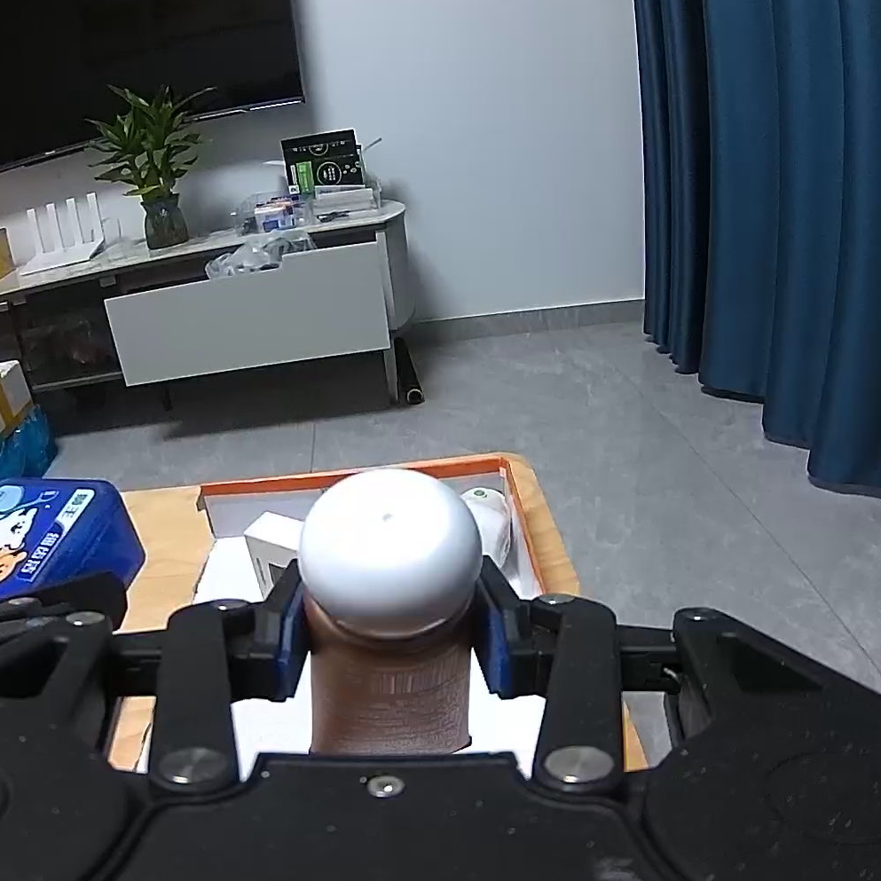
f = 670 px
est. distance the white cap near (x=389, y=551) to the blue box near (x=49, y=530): 127 mm
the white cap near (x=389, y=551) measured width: 29 mm
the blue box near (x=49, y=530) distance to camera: 178 mm
